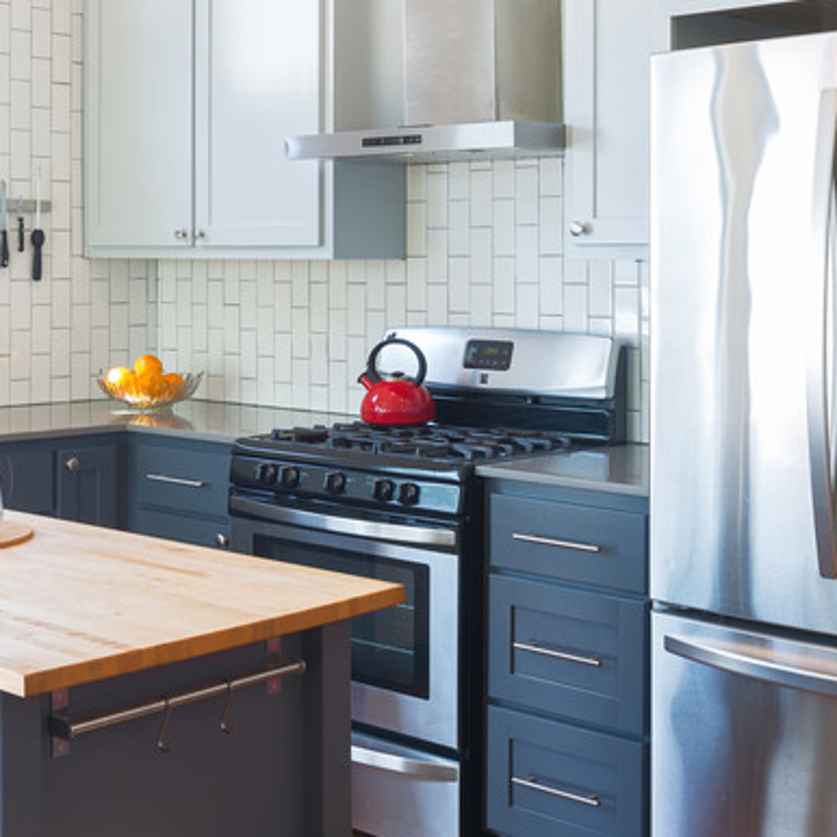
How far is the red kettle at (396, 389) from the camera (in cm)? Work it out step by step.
Edges: (396, 334), (396, 425)
Actual size ≈ 23.6 cm
Size in pixels = 425 − 334 = 91 px
Focal length ≈ 1580 px
Depth = focal length × actual size ÷ size in pixels = 1580 × 23.6 ÷ 91 = 409.8 cm
